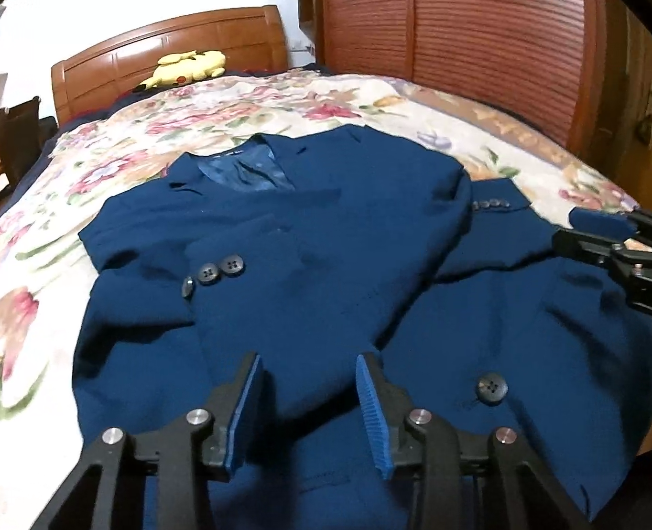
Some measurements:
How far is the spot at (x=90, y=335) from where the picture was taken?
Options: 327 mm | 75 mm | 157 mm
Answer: 157 mm
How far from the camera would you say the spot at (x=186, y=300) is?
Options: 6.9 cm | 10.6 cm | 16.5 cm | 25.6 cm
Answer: 16.5 cm
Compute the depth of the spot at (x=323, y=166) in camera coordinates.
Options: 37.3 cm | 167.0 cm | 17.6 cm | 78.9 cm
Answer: 37.3 cm
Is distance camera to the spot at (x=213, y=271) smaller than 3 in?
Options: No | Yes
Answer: No
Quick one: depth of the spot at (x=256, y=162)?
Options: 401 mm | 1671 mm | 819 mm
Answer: 401 mm
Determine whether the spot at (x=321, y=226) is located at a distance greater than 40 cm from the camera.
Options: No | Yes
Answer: No
